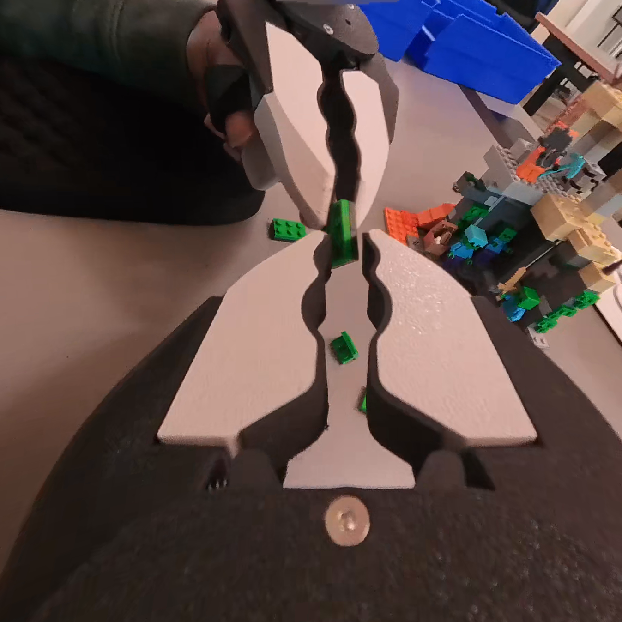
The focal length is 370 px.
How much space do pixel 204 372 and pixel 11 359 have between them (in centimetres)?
14.7

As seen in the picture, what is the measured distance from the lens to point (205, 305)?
9.6cm

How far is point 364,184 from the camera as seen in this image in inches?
5.85

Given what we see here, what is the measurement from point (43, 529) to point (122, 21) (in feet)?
0.921

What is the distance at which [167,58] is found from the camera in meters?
0.229

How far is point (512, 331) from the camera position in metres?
0.082

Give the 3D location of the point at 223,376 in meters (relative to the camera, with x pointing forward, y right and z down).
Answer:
(0.079, -0.017, 0.012)

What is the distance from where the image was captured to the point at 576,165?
0.741 ft

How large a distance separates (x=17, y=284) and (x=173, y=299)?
2.72 inches

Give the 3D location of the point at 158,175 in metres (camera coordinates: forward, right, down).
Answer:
(0.236, -0.095, -0.087)

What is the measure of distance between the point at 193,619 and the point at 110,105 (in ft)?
0.964

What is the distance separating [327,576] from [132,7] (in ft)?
0.992

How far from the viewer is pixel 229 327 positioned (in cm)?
8.9

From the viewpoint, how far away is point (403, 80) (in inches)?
20.80

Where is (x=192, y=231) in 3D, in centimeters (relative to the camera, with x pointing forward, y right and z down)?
(24.6, -7.5, -5.4)

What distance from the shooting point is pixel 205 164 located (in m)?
0.256

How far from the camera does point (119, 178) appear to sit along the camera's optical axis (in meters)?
0.224
